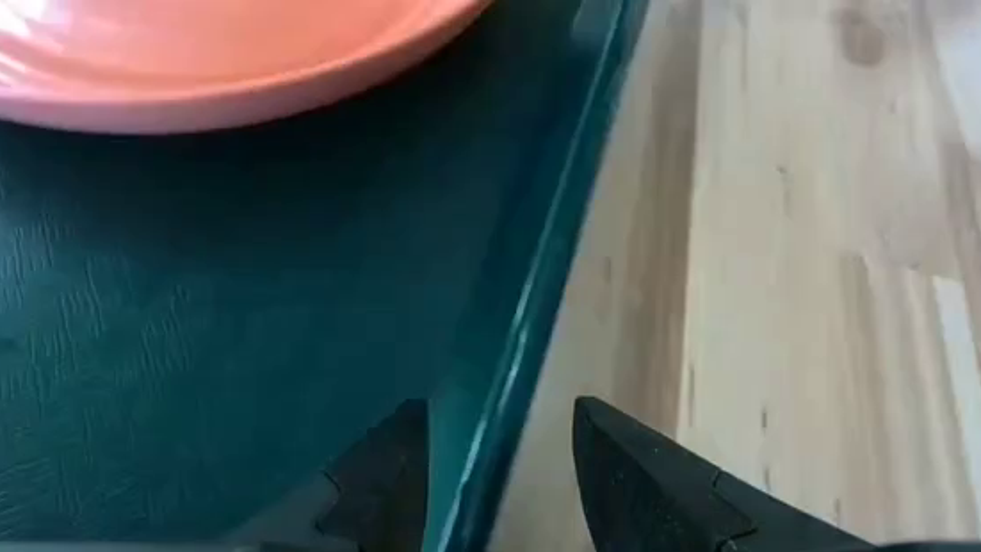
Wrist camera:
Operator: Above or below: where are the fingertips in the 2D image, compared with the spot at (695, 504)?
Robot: above
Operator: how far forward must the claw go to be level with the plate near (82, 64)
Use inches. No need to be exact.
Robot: 4 inches
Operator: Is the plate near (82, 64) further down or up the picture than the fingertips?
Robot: up
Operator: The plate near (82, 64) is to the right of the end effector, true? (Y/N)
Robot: N
